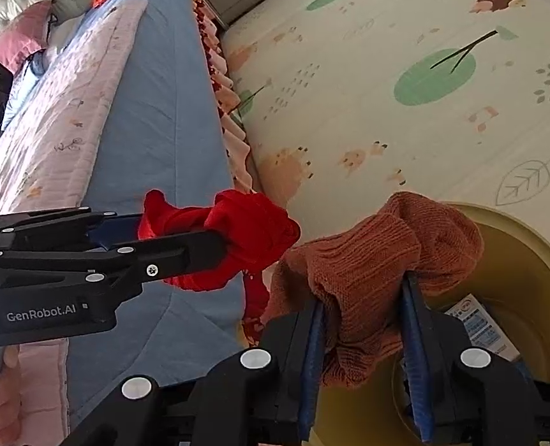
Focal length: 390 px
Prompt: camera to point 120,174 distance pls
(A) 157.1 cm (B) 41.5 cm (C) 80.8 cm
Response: (B)

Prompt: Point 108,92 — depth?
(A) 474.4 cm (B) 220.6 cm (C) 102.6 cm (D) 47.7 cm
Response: (D)

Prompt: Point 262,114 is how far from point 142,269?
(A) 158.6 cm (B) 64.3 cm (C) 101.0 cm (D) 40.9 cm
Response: (C)

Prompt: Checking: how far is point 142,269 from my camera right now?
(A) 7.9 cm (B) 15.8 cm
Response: (B)

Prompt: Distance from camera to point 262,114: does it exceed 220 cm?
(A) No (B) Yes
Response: (A)

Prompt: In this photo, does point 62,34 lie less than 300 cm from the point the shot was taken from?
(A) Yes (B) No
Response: (A)

